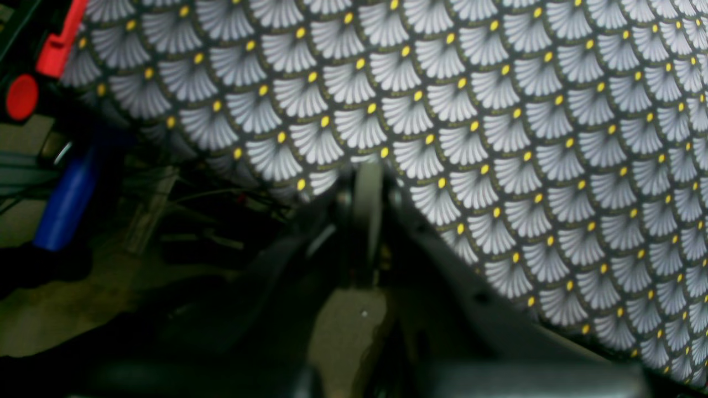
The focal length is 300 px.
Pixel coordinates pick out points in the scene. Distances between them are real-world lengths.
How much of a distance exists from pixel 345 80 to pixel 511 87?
101 millimetres

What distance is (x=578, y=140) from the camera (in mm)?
184

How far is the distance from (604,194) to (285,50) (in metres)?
0.212

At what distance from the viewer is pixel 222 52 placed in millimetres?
169

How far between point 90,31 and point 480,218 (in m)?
0.246

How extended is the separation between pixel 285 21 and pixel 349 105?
0.060m

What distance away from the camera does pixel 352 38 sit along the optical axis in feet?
0.572

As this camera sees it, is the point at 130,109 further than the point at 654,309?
No

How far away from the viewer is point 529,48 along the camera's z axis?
18.2 centimetres

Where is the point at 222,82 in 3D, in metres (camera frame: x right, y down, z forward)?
(-0.078, -0.068, 0.169)

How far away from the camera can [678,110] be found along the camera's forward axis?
188 mm

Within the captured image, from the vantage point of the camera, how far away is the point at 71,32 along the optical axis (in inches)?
6.28

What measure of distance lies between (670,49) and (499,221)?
15.9 centimetres

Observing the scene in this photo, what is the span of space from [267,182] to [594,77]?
0.209 meters

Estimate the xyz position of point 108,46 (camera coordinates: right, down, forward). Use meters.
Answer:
(-0.140, -0.086, 0.164)

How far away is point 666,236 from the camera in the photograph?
19.0 cm

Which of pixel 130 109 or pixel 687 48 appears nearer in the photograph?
pixel 130 109

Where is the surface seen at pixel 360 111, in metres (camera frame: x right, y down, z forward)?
(0.001, -0.053, 0.176)

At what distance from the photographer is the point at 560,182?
7.25 inches

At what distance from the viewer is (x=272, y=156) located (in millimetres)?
171
